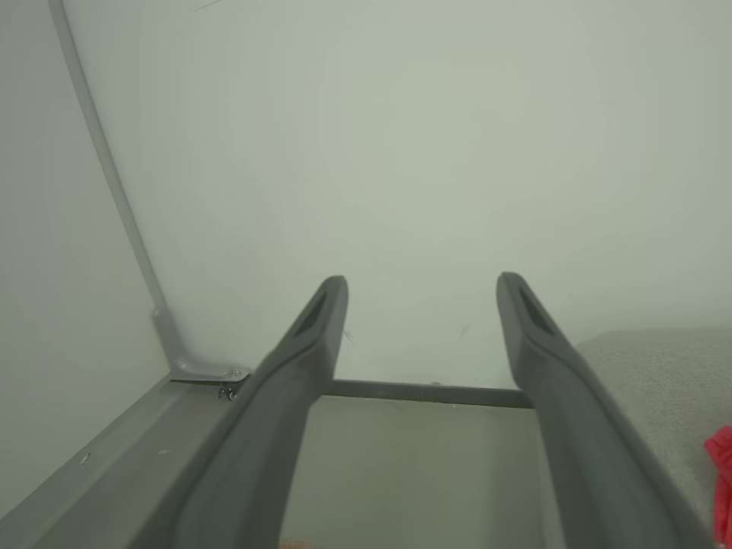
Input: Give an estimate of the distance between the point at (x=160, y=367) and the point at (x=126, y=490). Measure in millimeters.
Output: ~278 mm
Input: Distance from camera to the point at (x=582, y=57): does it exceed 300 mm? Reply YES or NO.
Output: YES.
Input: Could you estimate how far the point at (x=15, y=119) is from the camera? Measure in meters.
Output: Its depth is about 0.702 m.
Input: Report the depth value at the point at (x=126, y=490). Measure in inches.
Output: Somewhere near 30.9 in.
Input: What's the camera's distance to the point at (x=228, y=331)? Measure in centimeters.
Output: Approximately 97.0 cm.
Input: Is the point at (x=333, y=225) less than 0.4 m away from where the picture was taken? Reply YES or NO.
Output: NO.
